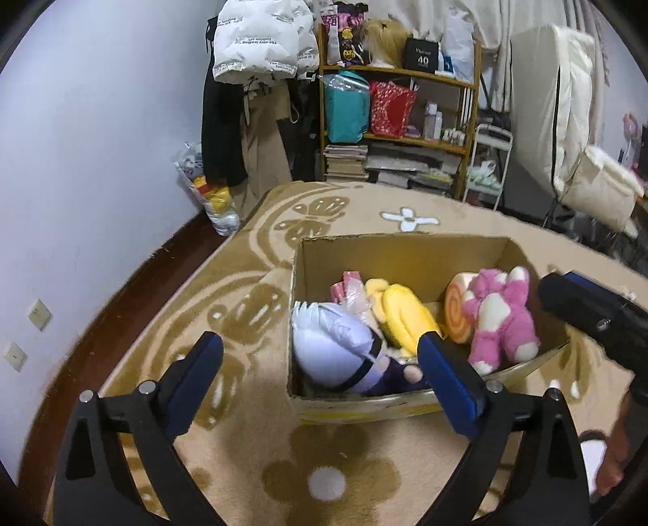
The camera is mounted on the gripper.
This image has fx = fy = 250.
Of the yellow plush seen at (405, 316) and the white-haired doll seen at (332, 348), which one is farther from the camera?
the yellow plush
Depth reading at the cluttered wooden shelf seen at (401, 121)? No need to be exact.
93 centimeters
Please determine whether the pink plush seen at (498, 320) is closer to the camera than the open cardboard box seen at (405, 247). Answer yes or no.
yes
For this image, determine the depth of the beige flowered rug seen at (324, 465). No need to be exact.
17 centimeters
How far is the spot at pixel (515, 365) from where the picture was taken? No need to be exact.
12 centimeters
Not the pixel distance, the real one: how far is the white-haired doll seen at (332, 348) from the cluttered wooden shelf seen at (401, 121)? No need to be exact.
111 centimeters
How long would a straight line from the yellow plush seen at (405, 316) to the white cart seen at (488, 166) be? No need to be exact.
113 centimeters
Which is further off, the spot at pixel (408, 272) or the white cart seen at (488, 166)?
the white cart seen at (488, 166)
